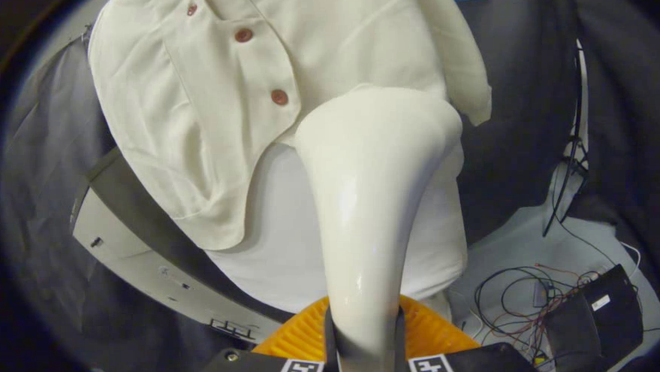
**Which object, the hanging cream shirt near (256, 52) or the white underlayer near (278, 248), has more distance to the camera?**
The white underlayer is deeper.

**I'd like the distance from the camera to the garment steamer near (372, 203).**
0.11 m from the camera.

**In this picture, how far from the camera is the surface at (351, 42)?**
Somewhere near 0.16 m.

**Measure the straight-line distance from the hanging cream shirt near (256, 52) to the white underlayer near (278, 248).**
Roughly 0.26 m.

**Does the surface at (475, 72) lie farther from the camera than the surface at (538, 198)?**
No

